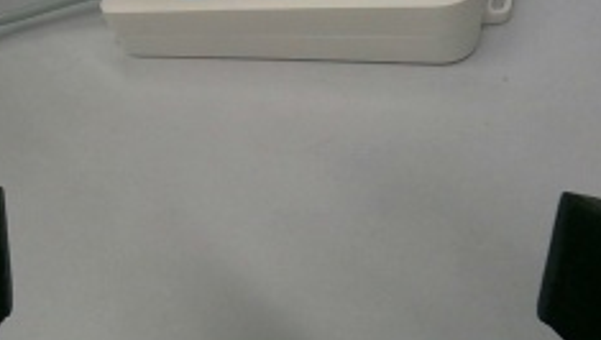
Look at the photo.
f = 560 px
distance camera to the spot at pixel (164, 131):
23.0 centimetres.
nearer of the spot at pixel (420, 146) and the spot at pixel (126, 93):
The spot at pixel (420, 146).
the spot at pixel (586, 182) z distance from camera:
17.9 centimetres.
measured depth of the spot at pixel (144, 216):
20.5 centimetres.
d(the spot at pixel (586, 182), the spot at pixel (164, 131)):
15.1 centimetres.
